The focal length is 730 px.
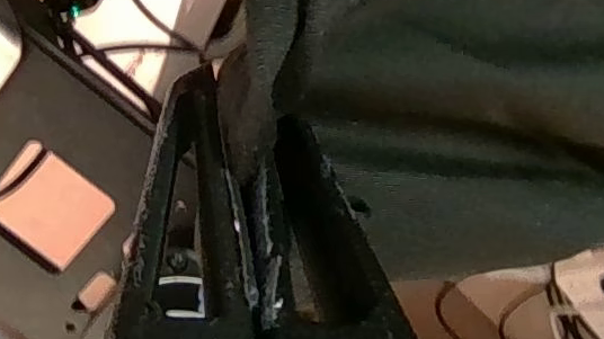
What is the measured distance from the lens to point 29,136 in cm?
33.3

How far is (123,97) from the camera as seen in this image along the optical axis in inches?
13.33

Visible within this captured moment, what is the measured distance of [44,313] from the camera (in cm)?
36.9

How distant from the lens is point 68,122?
334 mm

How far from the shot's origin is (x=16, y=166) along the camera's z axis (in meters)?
0.338

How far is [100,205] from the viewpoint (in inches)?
13.90

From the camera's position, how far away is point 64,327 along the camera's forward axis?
37.3cm

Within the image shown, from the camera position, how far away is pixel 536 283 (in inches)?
41.76

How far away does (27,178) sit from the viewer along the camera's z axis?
0.343 meters
